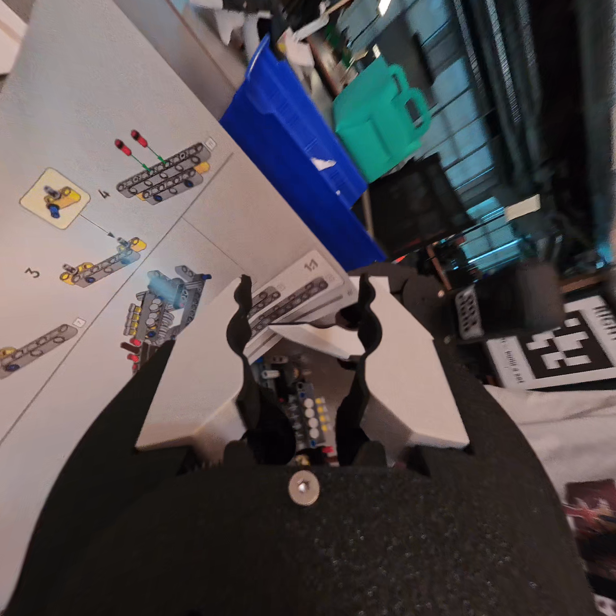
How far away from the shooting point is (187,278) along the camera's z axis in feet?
0.60

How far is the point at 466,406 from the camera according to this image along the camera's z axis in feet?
0.23

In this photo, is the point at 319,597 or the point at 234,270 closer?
the point at 319,597

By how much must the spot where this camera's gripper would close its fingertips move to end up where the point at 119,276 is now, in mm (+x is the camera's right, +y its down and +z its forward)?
(-126, -7, 21)

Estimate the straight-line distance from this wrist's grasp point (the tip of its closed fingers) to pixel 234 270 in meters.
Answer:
0.06

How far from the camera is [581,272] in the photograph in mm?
4111

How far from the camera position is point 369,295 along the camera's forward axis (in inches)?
4.72

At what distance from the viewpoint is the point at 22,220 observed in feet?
0.48

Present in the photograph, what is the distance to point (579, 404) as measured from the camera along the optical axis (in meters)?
0.38

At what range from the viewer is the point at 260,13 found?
45.9cm

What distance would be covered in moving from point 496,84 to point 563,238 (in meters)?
3.08

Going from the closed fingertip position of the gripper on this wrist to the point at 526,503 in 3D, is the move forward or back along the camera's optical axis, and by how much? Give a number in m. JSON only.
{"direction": "back", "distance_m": 0.102}

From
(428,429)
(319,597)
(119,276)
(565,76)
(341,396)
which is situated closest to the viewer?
(319,597)

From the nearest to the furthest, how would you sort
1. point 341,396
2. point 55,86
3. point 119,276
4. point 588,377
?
point 55,86, point 119,276, point 341,396, point 588,377

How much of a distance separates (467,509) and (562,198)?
7134 millimetres

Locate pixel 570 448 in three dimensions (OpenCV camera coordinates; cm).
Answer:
(36.4, 19.5, 35.9)

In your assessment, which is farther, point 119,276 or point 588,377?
point 588,377

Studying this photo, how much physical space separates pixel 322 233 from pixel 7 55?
30.3 cm

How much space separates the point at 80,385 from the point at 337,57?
4.24m

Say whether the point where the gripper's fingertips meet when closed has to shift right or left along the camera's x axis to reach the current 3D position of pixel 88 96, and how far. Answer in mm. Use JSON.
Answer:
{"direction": "left", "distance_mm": 113}

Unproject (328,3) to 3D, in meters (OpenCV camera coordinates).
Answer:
(0.076, -1.134, 0.963)

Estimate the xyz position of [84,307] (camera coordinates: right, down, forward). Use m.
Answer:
(-0.132, 0.000, 0.153)

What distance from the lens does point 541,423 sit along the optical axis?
38.8 centimetres

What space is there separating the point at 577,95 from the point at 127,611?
6.35 metres

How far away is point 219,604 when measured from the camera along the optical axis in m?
0.04

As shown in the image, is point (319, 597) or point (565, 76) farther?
point (565, 76)

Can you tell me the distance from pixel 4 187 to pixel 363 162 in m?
1.22
